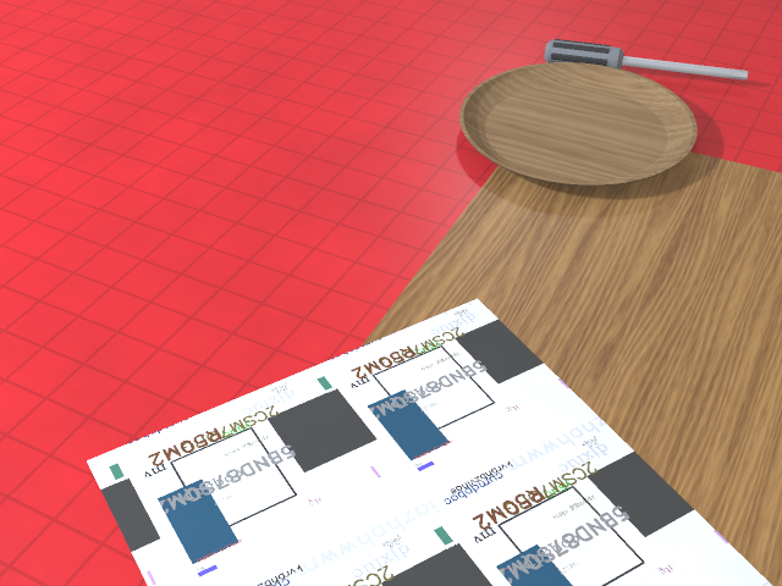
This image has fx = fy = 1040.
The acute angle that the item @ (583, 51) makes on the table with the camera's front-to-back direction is 73°.
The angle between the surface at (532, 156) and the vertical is 90°.
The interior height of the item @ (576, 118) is 0.9 cm.
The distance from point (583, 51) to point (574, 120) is 7.4 cm.
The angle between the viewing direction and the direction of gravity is 50°.
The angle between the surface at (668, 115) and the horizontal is 25°.
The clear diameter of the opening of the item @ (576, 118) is 14.3 cm.
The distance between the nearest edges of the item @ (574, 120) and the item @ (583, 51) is 0.7 cm.
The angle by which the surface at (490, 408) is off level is 0°.
